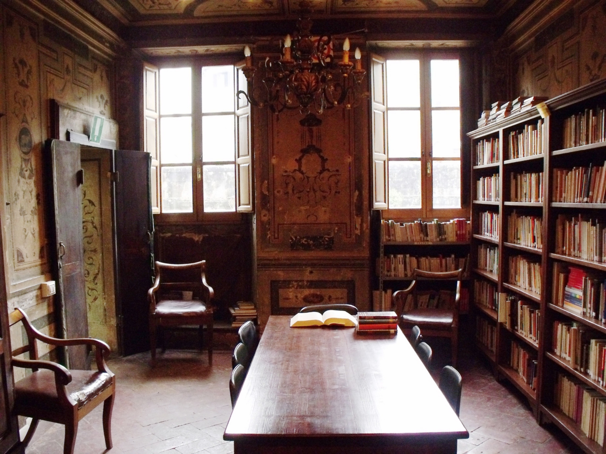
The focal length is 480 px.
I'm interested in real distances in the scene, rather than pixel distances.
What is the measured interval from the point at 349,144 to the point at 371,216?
33.4 inches

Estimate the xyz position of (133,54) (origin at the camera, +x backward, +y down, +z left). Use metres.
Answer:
(-5.60, -2.00, 1.96)

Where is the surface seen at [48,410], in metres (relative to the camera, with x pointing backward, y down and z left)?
(-2.97, 1.13, 1.56)

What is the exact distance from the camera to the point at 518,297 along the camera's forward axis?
4277 mm

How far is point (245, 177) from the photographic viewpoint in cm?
552

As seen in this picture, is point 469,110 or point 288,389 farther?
point 469,110

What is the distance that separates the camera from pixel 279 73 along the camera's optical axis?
3.13m

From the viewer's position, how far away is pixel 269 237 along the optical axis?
5.45 meters

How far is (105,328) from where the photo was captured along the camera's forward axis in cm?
534

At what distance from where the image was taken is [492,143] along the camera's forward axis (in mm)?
4730

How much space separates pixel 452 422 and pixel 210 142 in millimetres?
4635

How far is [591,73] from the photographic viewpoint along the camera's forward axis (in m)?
3.81

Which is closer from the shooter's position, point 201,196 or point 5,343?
point 5,343

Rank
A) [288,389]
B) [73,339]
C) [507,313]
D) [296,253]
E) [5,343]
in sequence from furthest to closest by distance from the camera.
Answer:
[296,253]
[507,313]
[73,339]
[5,343]
[288,389]

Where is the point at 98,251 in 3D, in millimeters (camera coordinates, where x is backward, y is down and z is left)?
(-5277, 266, 2233)

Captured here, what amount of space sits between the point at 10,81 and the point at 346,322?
310 cm

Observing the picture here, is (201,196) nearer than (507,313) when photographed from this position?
No

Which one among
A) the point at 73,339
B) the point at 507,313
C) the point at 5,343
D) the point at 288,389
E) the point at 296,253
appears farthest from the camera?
the point at 296,253

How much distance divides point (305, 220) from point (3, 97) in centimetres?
304

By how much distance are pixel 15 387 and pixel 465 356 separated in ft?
13.7

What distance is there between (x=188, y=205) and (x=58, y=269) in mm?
2005

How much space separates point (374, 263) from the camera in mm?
5535

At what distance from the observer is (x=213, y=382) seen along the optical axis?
450 cm
